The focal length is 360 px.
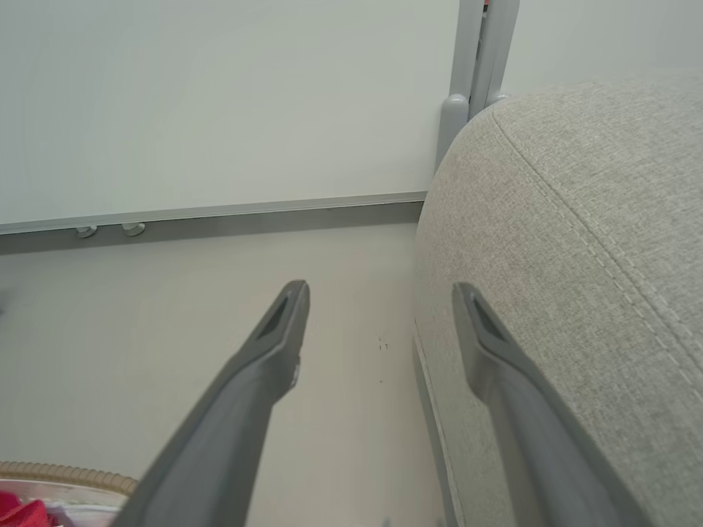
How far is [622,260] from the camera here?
0.453 ft

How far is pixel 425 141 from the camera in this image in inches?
21.89

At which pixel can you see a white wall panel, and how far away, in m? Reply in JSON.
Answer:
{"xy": [155, 95], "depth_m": 0.484}

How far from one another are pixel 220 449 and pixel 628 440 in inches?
5.03

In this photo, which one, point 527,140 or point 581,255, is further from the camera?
point 527,140

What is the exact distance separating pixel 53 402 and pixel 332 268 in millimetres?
412

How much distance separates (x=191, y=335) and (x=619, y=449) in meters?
0.519

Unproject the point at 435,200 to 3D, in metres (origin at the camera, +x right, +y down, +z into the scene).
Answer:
(0.069, -0.051, 0.291)

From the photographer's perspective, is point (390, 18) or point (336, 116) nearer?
point (390, 18)

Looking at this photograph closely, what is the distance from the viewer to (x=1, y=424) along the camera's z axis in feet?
1.459

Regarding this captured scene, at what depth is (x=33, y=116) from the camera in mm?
490

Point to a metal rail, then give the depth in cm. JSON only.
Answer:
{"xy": [265, 206], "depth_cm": 61.8}

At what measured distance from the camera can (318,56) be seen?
1.525 feet

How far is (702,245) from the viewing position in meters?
0.124

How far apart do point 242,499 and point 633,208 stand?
0.577 ft

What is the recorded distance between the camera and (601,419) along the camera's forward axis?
0.122 metres

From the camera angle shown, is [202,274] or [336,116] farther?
[202,274]

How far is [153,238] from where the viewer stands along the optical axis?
681mm

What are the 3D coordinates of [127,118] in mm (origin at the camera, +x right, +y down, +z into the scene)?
(-311, -202, 502)
